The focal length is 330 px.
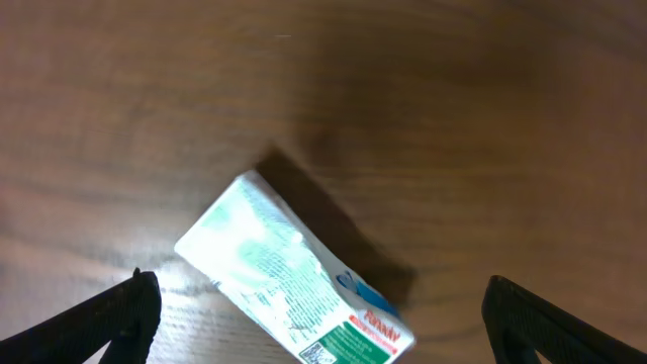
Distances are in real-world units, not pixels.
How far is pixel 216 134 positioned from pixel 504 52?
16.5cm

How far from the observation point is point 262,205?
0.507 feet

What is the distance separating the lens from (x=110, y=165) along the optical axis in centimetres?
17.7

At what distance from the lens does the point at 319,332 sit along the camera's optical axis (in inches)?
6.27

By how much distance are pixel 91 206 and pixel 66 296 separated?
2.16 inches

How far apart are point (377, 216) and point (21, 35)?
211mm

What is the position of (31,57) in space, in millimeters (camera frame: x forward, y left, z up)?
(170, 151, 64)

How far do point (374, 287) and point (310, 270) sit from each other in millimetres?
54

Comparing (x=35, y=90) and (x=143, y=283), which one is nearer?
(x=143, y=283)

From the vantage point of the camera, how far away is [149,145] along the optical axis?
177 mm

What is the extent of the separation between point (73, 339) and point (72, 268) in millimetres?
151

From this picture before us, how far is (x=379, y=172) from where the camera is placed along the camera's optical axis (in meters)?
0.184

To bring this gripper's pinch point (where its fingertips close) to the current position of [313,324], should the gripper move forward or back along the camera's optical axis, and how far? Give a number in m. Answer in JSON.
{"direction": "forward", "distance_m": 0.065}

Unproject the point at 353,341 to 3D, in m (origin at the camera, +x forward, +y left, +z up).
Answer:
(0.159, -0.016, -0.078)

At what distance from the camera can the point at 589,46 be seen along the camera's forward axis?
0.182 metres

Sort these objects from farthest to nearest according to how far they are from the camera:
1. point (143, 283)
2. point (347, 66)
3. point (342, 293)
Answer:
point (347, 66)
point (342, 293)
point (143, 283)

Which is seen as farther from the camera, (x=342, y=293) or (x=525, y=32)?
(x=525, y=32)

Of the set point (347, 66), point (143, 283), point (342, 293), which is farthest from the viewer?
point (347, 66)

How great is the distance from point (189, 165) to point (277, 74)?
6.9 cm

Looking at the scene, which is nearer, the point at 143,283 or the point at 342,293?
the point at 143,283

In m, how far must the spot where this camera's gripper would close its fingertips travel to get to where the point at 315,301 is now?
0.067

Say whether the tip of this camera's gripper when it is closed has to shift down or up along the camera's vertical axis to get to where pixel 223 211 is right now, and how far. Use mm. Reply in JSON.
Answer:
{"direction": "up", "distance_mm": 20}

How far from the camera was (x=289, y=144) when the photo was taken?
7.11 inches

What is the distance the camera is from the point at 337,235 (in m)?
0.187

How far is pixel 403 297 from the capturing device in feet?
0.633

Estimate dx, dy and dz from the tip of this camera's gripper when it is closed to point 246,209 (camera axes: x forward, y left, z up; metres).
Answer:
(0.059, 0.035, 0.021)

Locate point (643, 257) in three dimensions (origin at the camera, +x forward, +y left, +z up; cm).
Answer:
(19.6, -19.4, -4.6)
